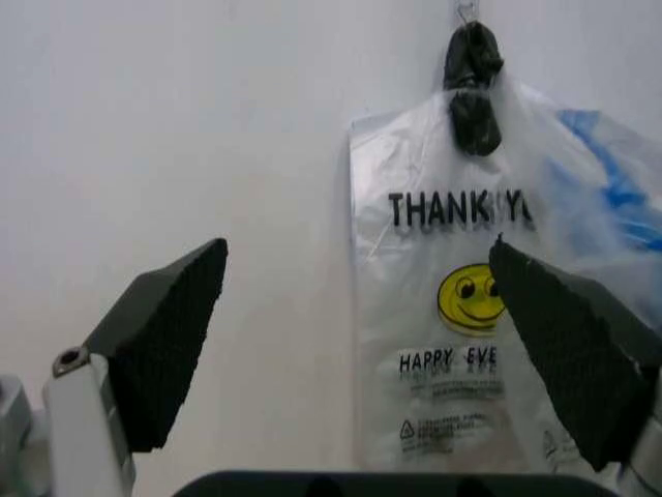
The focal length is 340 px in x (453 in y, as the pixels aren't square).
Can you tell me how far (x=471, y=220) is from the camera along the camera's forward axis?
16.32 inches

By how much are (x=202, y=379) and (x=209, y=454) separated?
3.10 inches

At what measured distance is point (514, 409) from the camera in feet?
1.363

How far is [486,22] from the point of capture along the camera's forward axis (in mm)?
429

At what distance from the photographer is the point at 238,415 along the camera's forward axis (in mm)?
440

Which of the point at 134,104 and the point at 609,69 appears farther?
the point at 609,69

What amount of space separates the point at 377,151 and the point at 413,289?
13.0 centimetres

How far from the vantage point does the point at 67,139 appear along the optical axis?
37.2cm

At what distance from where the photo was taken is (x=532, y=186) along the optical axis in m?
0.420

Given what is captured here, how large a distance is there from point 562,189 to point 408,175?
0.192 metres

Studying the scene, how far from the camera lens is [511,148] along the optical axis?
416 mm

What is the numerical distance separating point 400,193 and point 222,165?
0.212 meters

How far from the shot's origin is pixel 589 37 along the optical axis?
0.453 metres

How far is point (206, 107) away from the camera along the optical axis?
15.37 inches

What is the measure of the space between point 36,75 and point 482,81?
0.500m

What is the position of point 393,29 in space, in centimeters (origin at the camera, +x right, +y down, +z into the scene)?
(8.0, -20.3, 41.2)

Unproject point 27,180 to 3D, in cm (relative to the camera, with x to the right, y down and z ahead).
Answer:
(-33.3, -5.8, 37.1)

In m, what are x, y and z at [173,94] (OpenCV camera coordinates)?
(-0.177, -0.134, 0.383)

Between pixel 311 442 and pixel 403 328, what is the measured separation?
0.177 metres
